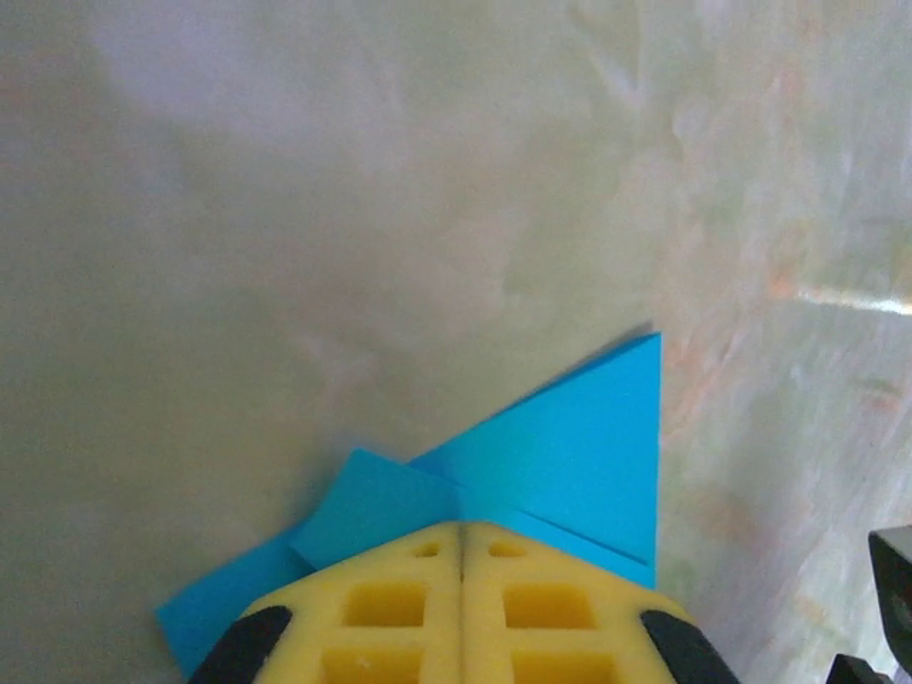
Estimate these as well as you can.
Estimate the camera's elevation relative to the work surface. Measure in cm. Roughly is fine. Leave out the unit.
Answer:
6
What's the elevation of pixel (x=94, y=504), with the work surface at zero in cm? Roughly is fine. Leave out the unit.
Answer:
0
